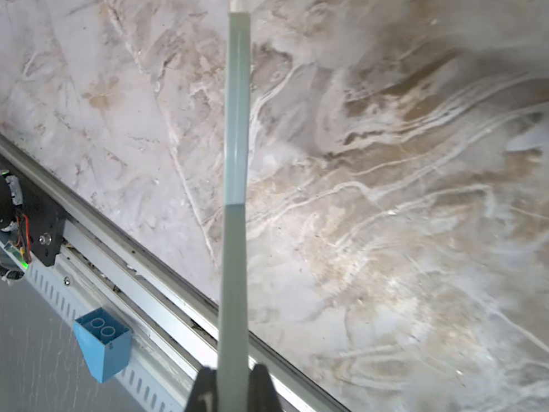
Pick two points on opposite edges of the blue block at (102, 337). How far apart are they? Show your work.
Physical size ≈ 6.1 cm
Edges: (90, 312), (120, 371)
Size in the image = sqrt((120 - 90)^2 + (371 - 312)^2) = 66 px
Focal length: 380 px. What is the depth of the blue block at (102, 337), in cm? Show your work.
Depth = focal length * physical size / size in the image = 380 * 6.1 / 66 = 35.1 cm
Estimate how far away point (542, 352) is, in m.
0.194
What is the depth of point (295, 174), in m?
0.262
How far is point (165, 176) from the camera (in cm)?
33.0
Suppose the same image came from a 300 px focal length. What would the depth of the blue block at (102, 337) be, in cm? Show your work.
Depth = focal length * physical size / size in the image = 300 * 6.1 / 66 = 27.7 cm
